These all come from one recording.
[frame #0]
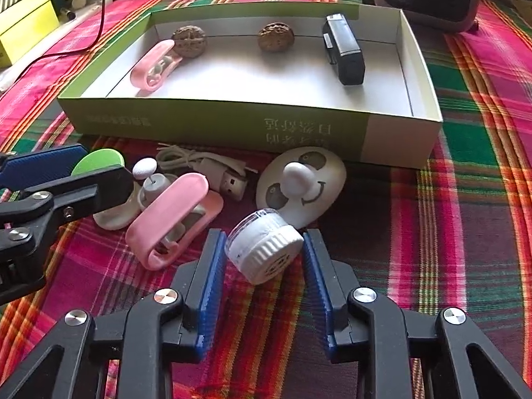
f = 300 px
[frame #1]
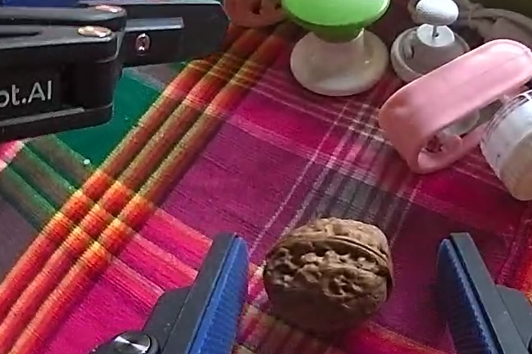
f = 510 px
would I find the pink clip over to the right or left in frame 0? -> left
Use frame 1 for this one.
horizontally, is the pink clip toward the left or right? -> right
